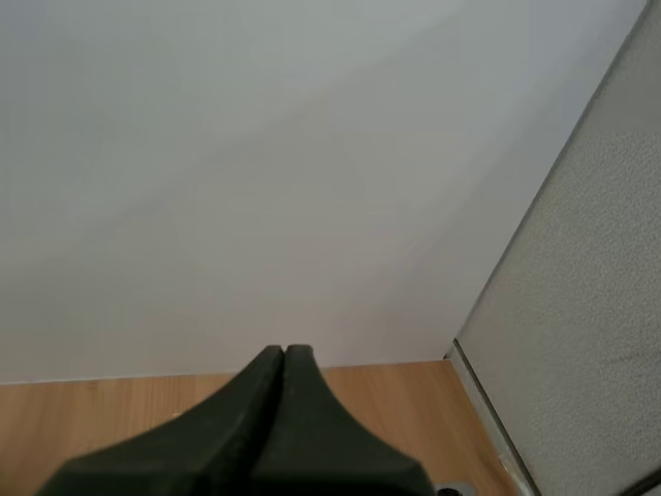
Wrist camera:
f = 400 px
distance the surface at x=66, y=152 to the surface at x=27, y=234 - 10.4 cm
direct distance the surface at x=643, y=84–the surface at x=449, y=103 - 18.1 cm
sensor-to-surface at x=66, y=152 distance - 34.3 cm
